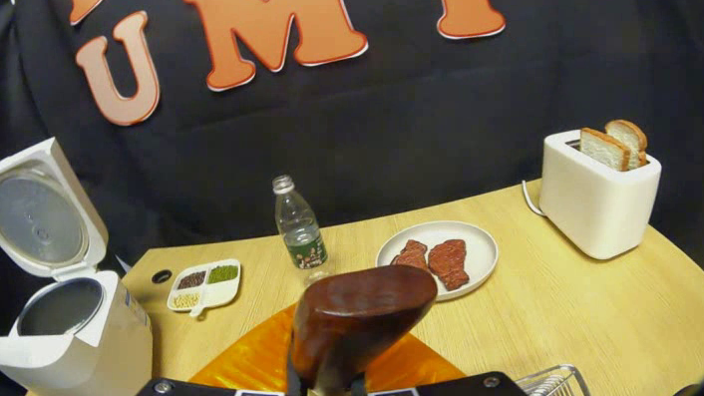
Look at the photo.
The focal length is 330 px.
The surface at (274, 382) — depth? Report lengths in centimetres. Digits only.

8.5

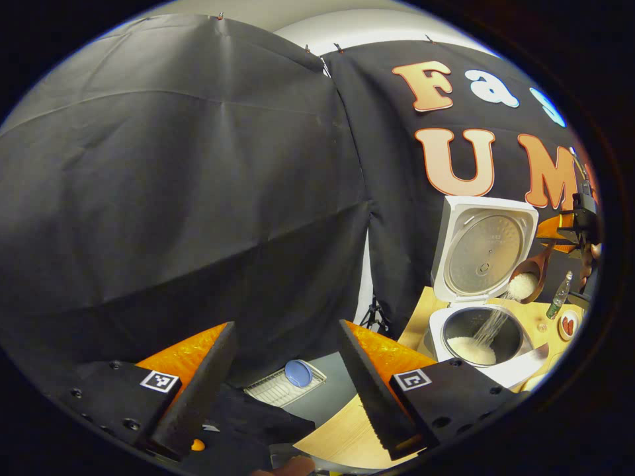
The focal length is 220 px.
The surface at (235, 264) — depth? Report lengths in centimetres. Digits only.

42.4

